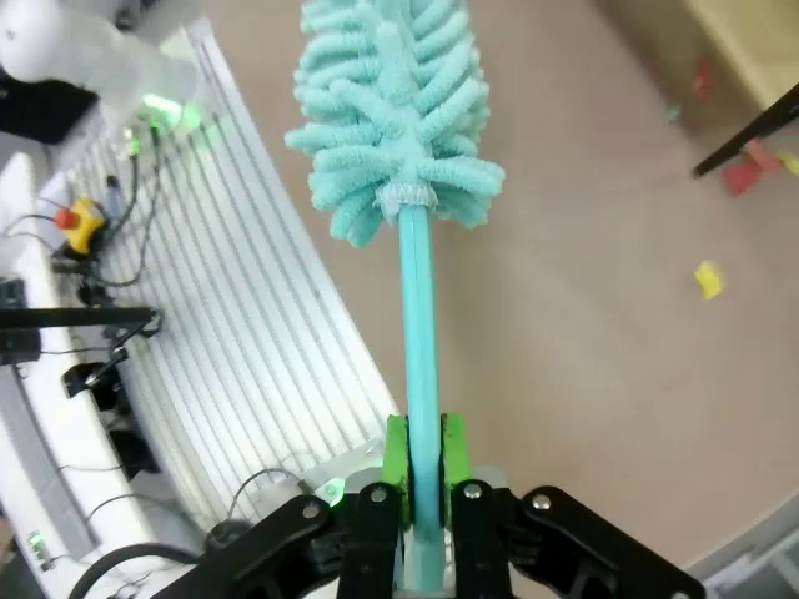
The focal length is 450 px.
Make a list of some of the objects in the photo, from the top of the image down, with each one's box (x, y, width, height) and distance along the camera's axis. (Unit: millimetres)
red block: [692, 59, 20, 41]; 370 mm
red block: [745, 140, 39, 32]; 355 mm
red block: [723, 161, 40, 36]; 365 mm
yellow block: [694, 261, 31, 40]; 381 mm

